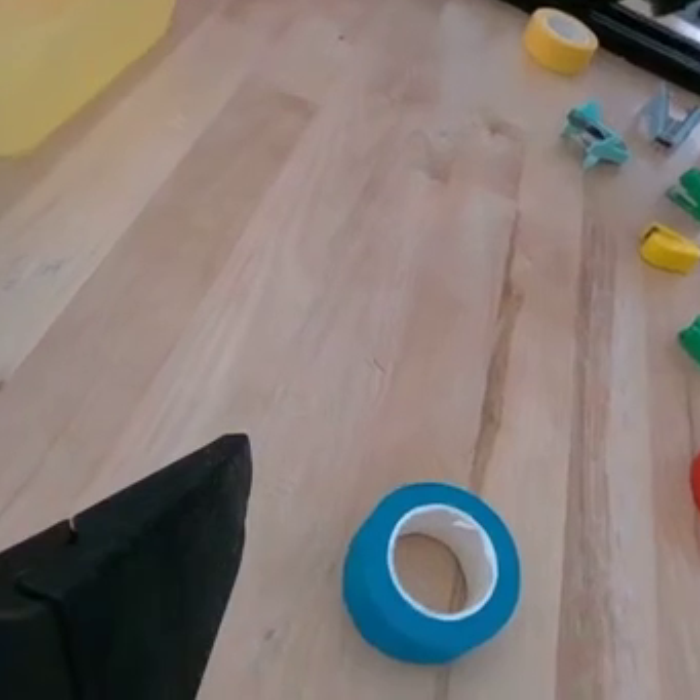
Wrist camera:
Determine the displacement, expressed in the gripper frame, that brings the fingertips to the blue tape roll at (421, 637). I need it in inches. 0.3 inches left / 4.4 inches down / 3.0 inches forward
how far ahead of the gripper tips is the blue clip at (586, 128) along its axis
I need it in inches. 16.5 inches
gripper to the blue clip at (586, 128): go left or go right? right
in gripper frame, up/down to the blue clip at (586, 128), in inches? 1.3 inches up
